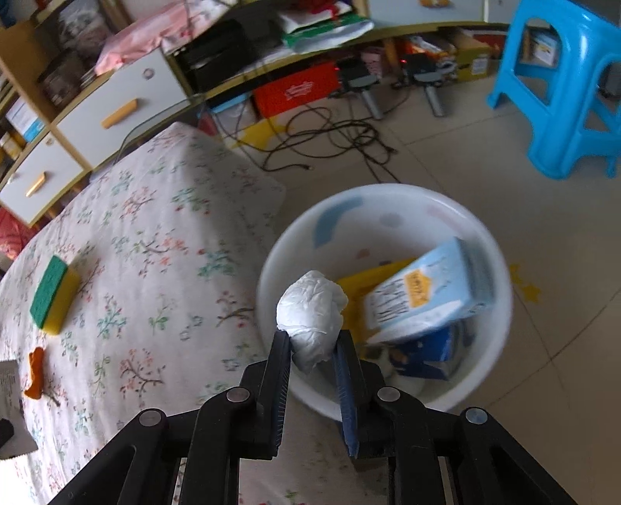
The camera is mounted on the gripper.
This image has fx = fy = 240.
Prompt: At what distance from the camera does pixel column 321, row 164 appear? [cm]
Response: 64.0cm

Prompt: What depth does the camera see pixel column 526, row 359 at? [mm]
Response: 346mm

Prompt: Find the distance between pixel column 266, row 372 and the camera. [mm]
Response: 86mm

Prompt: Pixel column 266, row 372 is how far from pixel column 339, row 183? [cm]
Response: 56.4cm

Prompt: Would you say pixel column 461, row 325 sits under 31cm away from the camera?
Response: Yes

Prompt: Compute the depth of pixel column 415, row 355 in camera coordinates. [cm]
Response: 21.4cm

